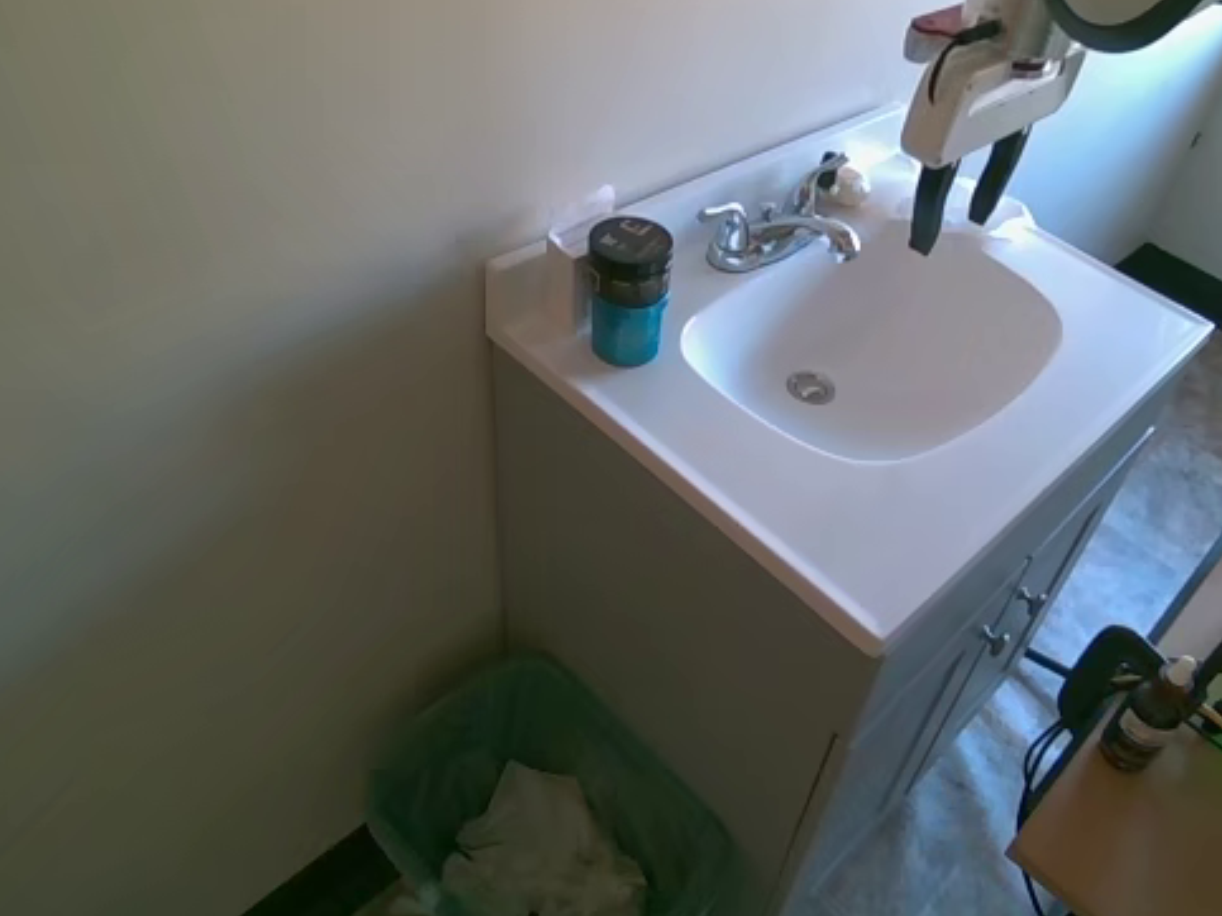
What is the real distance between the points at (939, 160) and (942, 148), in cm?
1.1
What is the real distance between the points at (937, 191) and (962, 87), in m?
0.101
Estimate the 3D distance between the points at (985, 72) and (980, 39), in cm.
2.2
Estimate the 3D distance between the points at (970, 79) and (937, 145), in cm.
4.9
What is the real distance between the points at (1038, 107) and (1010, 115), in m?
0.045
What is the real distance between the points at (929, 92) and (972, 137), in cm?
6.7
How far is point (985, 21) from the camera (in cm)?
70.5
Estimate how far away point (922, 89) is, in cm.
70.3
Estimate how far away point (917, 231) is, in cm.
81.4
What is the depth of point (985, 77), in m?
0.702
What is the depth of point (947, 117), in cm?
69.8
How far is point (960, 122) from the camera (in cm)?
71.3
